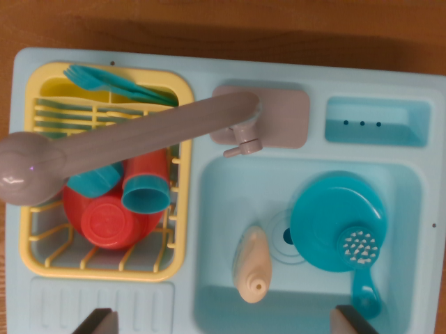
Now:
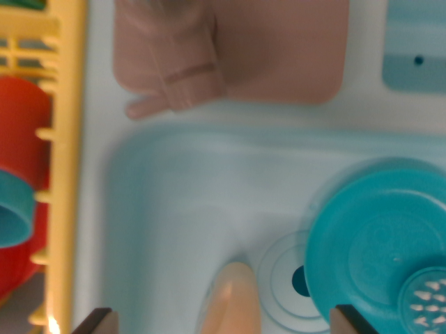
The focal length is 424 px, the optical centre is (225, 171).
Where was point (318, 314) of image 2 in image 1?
[297, 253]
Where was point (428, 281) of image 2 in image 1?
[351, 233]
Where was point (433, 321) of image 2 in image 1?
[353, 252]
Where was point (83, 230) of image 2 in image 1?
[191, 204]
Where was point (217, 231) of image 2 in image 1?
[244, 209]
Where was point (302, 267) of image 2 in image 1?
[289, 228]
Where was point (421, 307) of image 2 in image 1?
[348, 245]
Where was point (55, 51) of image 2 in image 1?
hidden
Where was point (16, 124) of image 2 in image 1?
[158, 156]
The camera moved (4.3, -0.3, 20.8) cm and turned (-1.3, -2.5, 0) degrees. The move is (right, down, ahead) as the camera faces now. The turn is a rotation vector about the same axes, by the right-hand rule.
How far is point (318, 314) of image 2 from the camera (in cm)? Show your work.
In image 1: (297, 253)
Lens distortion: small
With the camera's turn undone = (297, 253) rotated by (1.3, 2.5, 0) degrees = (316, 244)
Shift in y = 244 - 314 = -70 px
Pixels from centre = 244 - 171 = 73 px
Depth = (focal length * move down - pixels from centre * move ahead) / shift = (424 * (-0.3) - 73 * 20.8) / (-70) = (-127.2 - 1518.4) / (-70) = -1645.6 / (-70) = 23.5 cm
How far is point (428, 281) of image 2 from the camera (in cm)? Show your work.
In image 1: (351, 233)
Lens distortion: small
With the camera's turn undone = (351, 233) rotated by (1.3, 2.5, 0) degrees = (371, 224)
Shift in x = 371 - 428 = -57 px
Pixels from centre = 371 - 225 = 146 px
Depth = (focal length * move right - pixels from centre * move ahead) / shift = (424 * 4.3 - 146 * 20.8) / (-57) = (1823.2 - 3036.8) / (-57) = -1213.6 / (-57) = 21.3 cm
